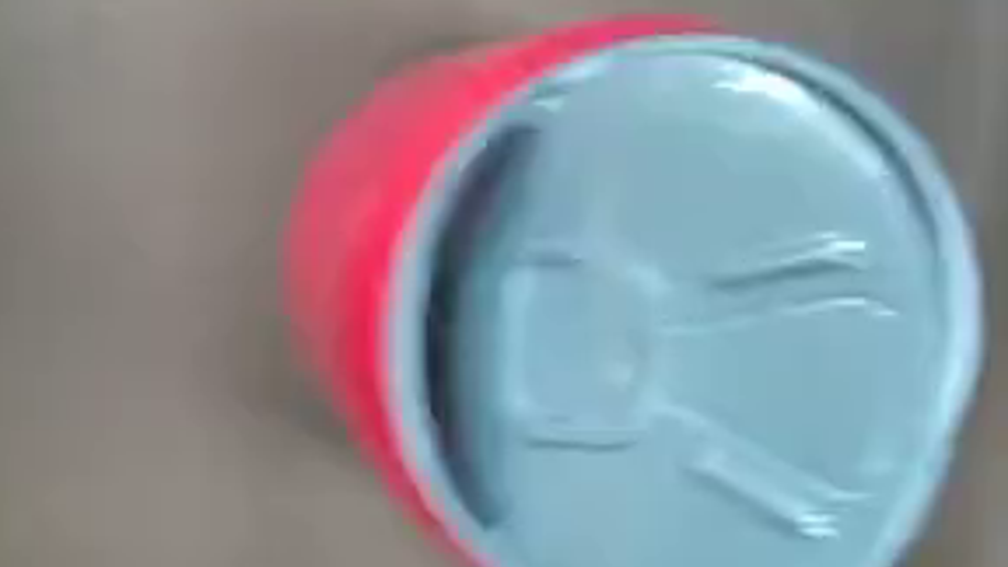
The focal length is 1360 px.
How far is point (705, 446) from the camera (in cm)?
37.8
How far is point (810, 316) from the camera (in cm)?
37.9
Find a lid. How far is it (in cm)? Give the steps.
Location: (708, 330)
Opposite edges: (425, 346), (978, 346)
Size in the image = 978 − 425 = 553 px
Real size ≈ 15.6 cm
Distance from the camera = focal length × real size ÷ size in the image = 1360 × 15.6 ÷ 553 = 38.4 cm
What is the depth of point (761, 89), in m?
0.369
